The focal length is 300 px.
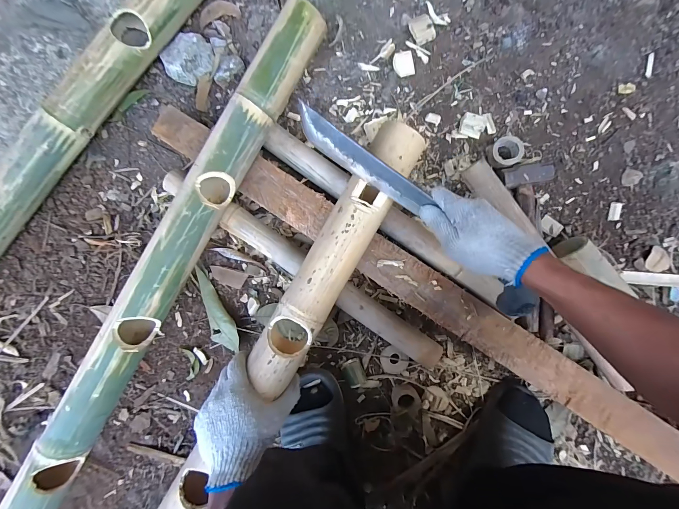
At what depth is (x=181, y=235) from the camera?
16.45 inches

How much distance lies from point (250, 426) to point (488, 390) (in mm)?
393

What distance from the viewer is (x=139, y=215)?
53.4cm

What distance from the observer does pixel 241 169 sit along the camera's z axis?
17.25 inches

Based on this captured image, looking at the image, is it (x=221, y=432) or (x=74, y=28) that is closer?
(x=221, y=432)

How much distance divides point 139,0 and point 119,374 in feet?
1.810

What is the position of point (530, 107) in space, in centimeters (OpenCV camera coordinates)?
(32.7, -25.3, 51.4)

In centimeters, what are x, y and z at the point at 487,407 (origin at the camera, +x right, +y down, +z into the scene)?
(24.6, 25.4, 49.6)

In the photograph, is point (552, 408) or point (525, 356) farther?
point (552, 408)

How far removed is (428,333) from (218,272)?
0.382 meters

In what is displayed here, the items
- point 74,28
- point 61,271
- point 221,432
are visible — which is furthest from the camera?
point 61,271

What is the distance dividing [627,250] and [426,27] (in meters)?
0.511

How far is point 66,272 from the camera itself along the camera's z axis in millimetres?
522

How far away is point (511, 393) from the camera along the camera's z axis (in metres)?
0.490

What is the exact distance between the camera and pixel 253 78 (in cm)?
41.1

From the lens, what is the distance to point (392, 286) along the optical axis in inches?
18.71

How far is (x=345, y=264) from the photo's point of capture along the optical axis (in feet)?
1.365

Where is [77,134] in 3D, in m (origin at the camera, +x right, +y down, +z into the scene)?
(-0.409, -0.188, 0.468)

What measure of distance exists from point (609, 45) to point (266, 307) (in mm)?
716

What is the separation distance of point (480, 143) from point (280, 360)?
0.478m

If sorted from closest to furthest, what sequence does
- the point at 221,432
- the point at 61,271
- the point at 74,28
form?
the point at 221,432 → the point at 74,28 → the point at 61,271

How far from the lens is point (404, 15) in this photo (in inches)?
19.83

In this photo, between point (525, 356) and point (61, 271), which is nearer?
point (525, 356)
